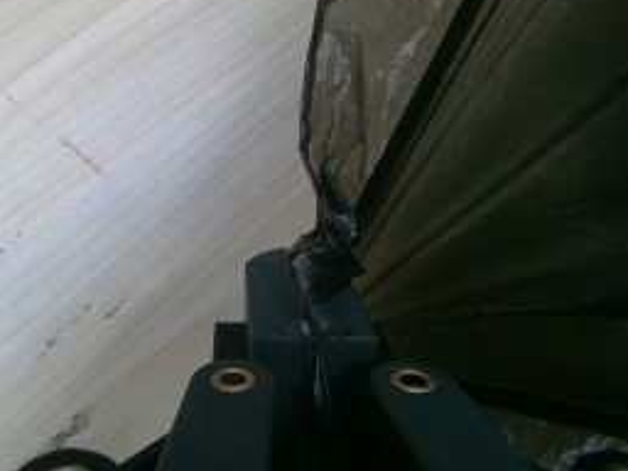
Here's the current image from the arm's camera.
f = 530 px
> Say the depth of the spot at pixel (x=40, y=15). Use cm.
19.2 centimeters
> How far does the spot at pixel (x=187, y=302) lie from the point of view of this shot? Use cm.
16.6 centimeters
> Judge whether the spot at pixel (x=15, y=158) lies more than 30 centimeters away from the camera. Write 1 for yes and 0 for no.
0
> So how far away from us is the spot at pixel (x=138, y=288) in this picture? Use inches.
6.4 inches
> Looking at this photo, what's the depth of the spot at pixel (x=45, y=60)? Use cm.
18.5 centimeters
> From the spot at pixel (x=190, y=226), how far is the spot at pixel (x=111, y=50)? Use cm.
7.9 centimeters
